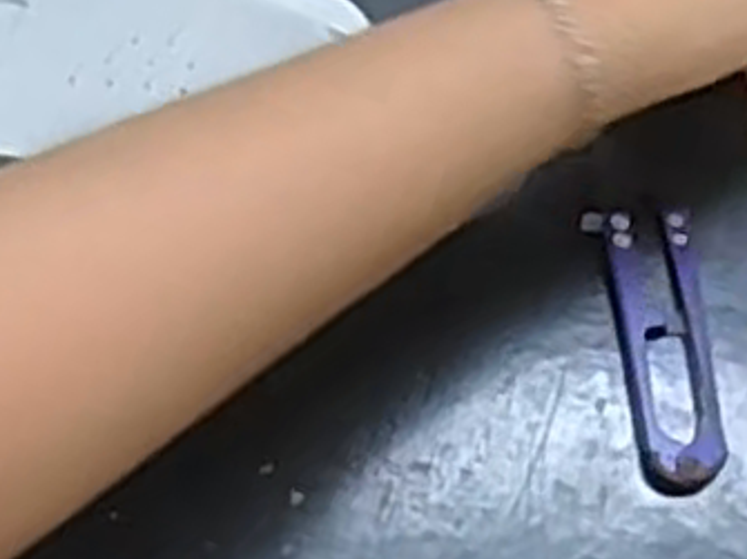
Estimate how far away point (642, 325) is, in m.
0.360
